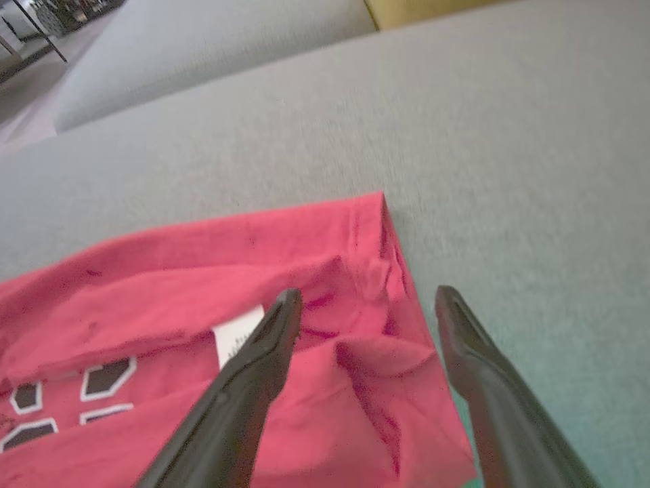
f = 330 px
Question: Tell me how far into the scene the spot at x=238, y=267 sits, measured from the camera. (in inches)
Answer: approx. 6.6 in

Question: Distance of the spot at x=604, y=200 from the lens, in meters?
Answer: approx. 0.153 m

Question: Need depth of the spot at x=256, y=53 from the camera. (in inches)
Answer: approx. 20.8 in

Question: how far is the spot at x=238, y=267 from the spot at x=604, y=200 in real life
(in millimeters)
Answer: approx. 185 mm

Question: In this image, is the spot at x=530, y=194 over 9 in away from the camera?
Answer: no

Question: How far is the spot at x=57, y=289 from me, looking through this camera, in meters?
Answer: approx. 0.199 m

